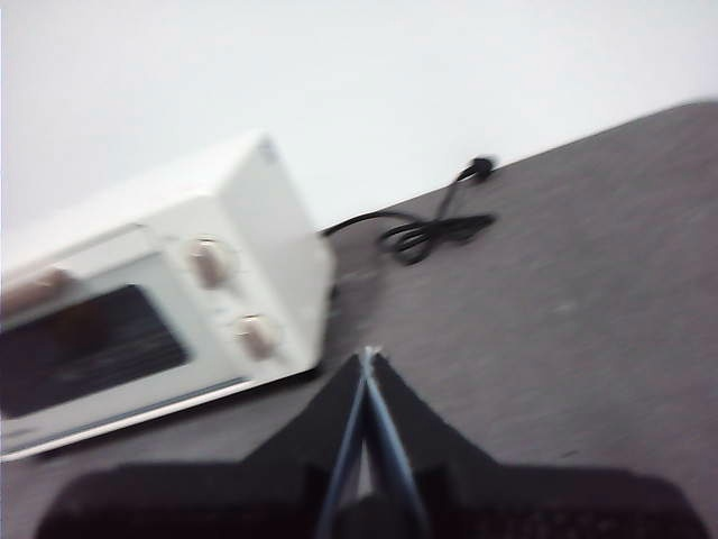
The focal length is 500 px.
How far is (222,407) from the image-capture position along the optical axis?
1.619ft

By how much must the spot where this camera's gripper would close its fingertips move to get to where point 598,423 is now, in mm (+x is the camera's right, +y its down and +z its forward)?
(147, 73, 190)

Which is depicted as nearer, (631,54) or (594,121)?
(631,54)

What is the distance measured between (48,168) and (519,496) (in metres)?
0.923

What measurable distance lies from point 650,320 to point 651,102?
0.451 m

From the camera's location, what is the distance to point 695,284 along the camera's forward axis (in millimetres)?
396

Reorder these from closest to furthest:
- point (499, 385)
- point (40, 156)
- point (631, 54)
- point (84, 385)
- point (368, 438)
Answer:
point (368, 438)
point (499, 385)
point (84, 385)
point (631, 54)
point (40, 156)

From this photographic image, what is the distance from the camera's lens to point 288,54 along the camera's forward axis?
693 mm

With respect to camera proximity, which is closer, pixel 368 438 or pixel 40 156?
pixel 368 438

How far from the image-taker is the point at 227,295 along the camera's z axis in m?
0.409

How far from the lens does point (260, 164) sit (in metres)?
0.483

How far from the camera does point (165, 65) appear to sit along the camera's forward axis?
0.710 meters

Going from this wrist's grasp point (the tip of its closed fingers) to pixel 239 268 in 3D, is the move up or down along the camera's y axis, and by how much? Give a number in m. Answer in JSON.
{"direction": "up", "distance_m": 0.025}

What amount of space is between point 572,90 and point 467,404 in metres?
0.513

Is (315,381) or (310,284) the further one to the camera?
(310,284)

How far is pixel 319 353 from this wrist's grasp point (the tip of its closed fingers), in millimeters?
387

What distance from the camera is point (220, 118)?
29.22 inches

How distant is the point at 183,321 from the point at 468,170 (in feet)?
1.506

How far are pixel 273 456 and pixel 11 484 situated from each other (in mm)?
592

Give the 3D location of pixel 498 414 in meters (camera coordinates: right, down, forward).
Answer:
(0.093, 0.104, 0.359)

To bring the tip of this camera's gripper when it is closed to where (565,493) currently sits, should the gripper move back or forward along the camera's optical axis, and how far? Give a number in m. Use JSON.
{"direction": "back", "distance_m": 0.080}

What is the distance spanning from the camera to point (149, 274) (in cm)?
40.3

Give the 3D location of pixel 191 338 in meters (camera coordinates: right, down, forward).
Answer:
(-0.151, 0.061, 0.434)

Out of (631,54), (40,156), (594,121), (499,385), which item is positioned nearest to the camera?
(499,385)

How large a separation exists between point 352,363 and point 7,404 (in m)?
0.519

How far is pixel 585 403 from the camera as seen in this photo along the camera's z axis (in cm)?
34.0

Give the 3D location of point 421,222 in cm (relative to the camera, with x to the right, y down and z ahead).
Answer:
(6.5, -5.4, 61.1)
